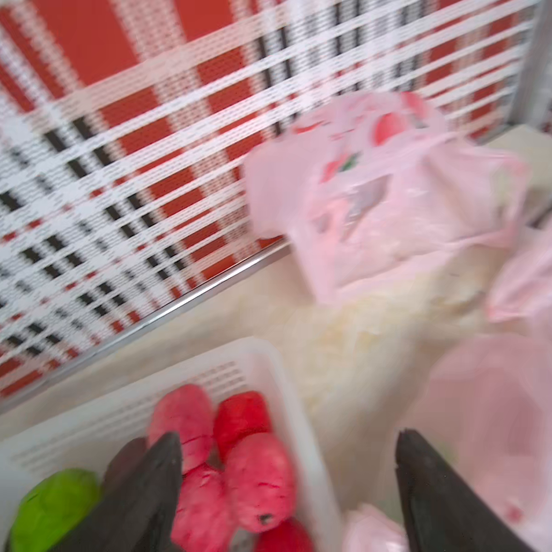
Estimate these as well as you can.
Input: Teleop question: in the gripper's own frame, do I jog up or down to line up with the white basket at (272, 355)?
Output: down
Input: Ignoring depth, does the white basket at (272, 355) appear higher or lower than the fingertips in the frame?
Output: higher
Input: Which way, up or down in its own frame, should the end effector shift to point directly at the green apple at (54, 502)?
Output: down
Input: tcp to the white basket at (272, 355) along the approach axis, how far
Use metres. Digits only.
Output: 0.186
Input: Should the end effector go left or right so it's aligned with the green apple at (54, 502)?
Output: left
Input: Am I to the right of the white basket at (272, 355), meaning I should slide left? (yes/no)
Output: yes
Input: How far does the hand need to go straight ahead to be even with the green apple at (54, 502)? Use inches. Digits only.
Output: 3.5
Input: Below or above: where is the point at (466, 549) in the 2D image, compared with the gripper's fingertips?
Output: below
